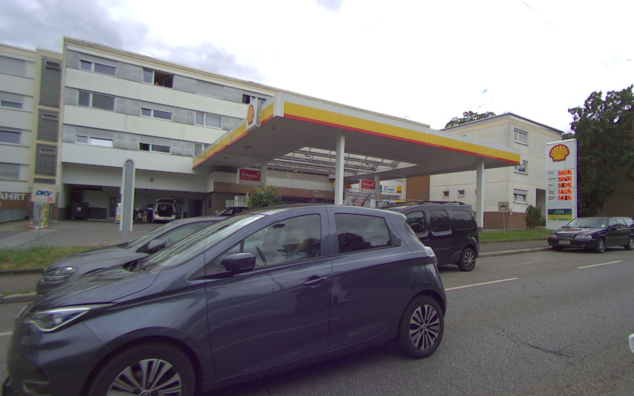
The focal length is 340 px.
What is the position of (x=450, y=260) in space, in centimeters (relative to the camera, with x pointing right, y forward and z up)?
(145, 363, -65)

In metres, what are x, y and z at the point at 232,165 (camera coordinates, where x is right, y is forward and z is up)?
(-7.42, 29.48, 2.69)

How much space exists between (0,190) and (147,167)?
1098cm

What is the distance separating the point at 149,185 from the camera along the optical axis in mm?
28764

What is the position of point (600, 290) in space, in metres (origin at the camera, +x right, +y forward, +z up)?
(5.40, 6.31, -1.70)

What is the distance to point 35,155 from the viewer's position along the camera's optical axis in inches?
1052

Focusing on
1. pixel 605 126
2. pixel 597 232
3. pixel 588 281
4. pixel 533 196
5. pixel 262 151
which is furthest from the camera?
pixel 605 126

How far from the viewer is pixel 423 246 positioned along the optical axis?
3.62m

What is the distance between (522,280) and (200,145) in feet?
90.0

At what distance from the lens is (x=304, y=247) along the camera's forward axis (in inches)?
117

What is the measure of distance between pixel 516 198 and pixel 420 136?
19.8m

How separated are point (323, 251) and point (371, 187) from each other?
77.8ft

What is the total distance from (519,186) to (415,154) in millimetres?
16326

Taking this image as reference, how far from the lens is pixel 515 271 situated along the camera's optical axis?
8536 mm

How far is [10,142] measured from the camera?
26744mm

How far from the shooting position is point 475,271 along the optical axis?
8.54 m

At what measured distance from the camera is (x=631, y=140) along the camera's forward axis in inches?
1457

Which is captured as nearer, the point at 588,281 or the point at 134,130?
the point at 588,281

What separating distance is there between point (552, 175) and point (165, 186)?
30.0 meters

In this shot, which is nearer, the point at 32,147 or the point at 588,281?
the point at 588,281

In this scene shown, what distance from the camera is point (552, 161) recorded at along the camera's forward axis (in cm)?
2279

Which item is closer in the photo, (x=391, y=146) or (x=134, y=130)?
(x=391, y=146)

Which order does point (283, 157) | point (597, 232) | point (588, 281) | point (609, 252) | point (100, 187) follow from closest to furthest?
point (588, 281) < point (609, 252) < point (597, 232) < point (283, 157) < point (100, 187)
